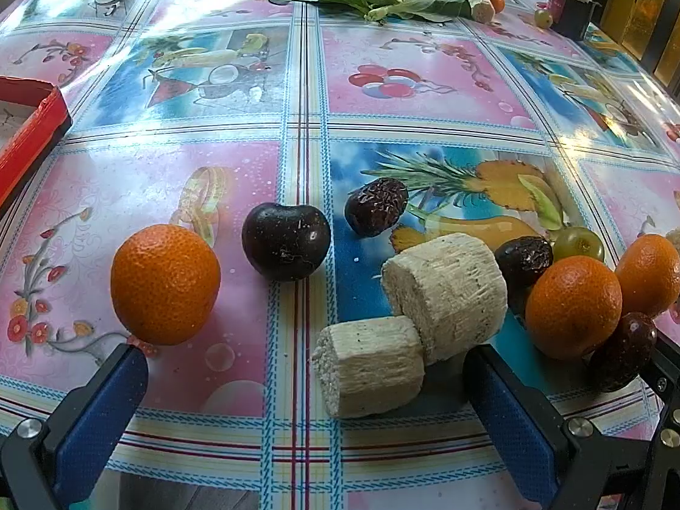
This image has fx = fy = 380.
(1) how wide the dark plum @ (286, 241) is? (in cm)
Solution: About 3cm.
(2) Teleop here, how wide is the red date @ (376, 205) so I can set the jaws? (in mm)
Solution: Approximately 18mm.
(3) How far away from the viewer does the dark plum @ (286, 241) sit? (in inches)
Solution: I'd estimate 5in.
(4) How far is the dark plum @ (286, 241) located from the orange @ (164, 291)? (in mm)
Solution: Best guess: 40mm.
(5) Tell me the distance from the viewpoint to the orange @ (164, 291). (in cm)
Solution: 10cm, roughly.
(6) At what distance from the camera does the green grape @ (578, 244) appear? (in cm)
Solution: 11cm or so.
